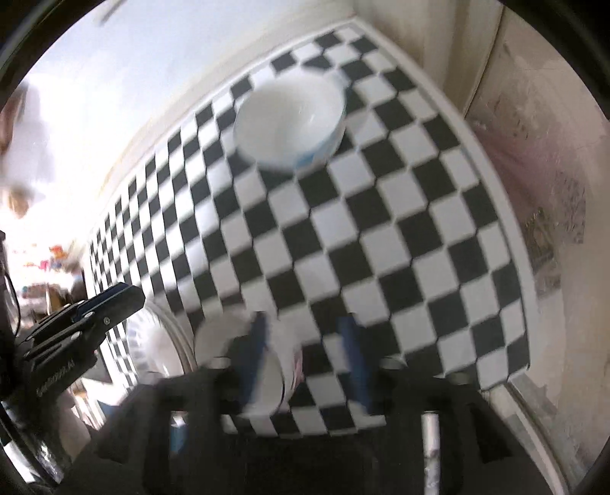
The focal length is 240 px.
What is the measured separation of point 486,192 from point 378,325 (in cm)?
20.6

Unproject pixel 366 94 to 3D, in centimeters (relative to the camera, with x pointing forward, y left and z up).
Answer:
(24.6, -7.7, 21.7)

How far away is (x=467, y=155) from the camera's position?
0.687 feet

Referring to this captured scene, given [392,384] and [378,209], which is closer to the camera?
[392,384]

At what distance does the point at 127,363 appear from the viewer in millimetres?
434

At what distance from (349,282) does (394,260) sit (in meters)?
0.058

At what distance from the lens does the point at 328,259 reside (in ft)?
0.901

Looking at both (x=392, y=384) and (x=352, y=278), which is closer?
(x=392, y=384)

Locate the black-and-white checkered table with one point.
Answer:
[399,236]

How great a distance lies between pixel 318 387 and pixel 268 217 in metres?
0.237

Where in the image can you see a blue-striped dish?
[156,339]

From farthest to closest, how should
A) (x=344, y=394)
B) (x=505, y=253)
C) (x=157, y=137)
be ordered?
(x=157, y=137) > (x=344, y=394) > (x=505, y=253)

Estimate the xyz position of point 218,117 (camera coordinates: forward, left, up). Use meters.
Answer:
(0.321, 0.150, 0.239)

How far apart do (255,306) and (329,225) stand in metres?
0.147

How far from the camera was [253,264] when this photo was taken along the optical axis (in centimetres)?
30.8

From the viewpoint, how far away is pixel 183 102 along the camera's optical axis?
1.030 ft

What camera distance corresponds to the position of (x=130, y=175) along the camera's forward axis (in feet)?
1.311

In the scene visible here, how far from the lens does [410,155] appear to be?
0.773 feet

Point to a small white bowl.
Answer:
[272,384]

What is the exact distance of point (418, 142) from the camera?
231mm
